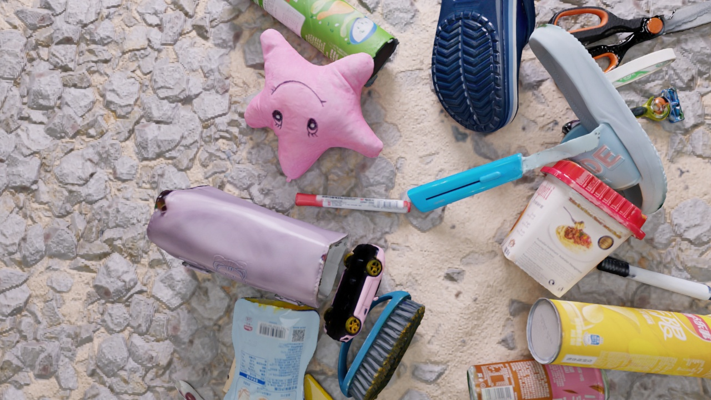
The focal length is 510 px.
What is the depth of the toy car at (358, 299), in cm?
61.4
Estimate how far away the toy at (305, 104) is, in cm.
61.9
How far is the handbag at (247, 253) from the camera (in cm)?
58.5
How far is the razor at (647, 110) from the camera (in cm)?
61.5
